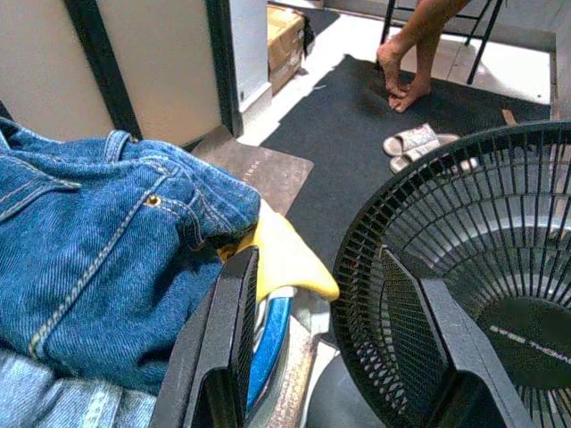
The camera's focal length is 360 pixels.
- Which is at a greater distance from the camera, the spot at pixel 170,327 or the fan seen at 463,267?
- the fan seen at 463,267
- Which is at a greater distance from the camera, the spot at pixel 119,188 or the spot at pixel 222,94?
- the spot at pixel 222,94
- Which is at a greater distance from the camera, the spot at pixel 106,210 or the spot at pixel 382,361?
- the spot at pixel 382,361
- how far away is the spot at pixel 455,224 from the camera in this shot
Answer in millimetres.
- 279 millimetres
